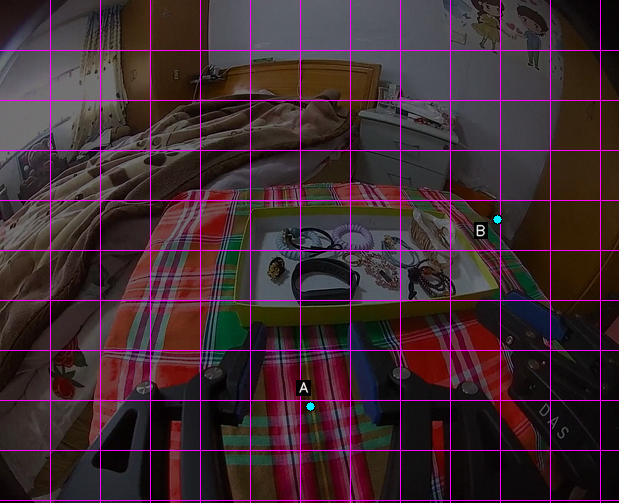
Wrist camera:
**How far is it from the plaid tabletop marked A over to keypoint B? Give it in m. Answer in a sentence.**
A straight line from the plaid tabletop marked A to keypoint B would be 1.533 metres long.

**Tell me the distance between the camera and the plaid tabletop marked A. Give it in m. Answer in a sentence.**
From where the picture was taken, the plaid tabletop marked A is about 0.157 metres away.

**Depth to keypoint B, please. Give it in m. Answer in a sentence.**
From the look of it, keypoint B is 1.081 metres from the camera.

